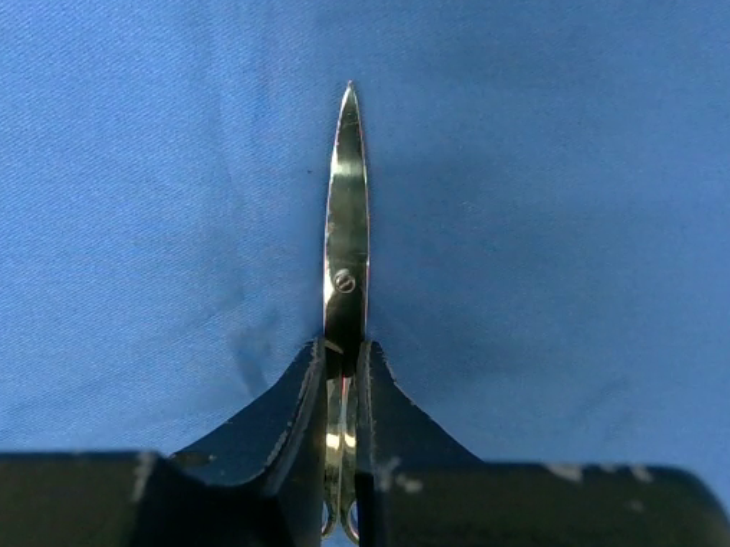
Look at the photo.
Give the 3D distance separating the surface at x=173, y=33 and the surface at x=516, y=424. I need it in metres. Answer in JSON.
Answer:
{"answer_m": 0.132}
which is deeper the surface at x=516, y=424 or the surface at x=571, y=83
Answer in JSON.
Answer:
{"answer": "surface at x=516, y=424"}
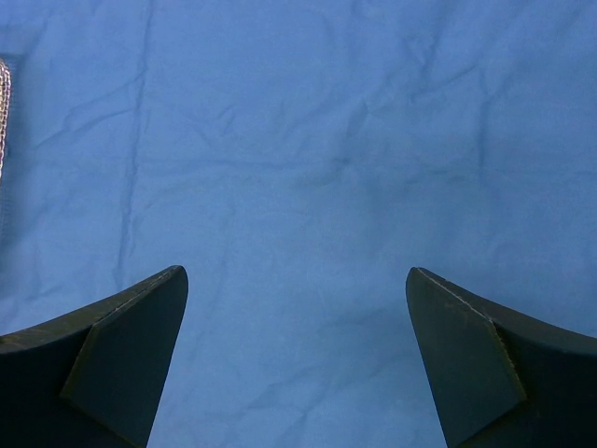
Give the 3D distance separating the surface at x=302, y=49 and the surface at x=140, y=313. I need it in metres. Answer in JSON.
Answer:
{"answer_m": 0.276}
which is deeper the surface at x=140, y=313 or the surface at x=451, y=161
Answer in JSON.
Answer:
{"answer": "surface at x=451, y=161"}
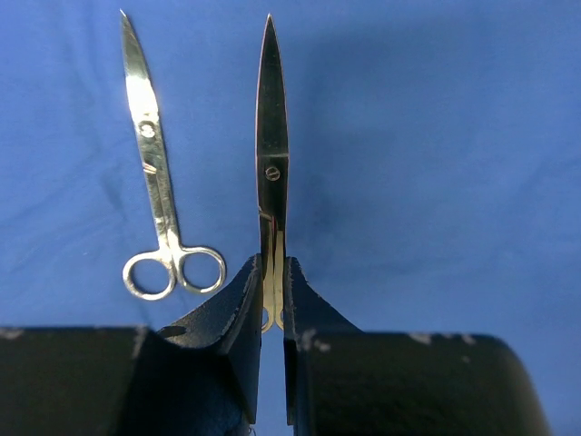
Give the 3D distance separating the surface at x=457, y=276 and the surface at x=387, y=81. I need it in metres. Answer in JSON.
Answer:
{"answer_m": 0.119}
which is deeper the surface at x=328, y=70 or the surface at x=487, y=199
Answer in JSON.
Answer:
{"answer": "surface at x=487, y=199"}
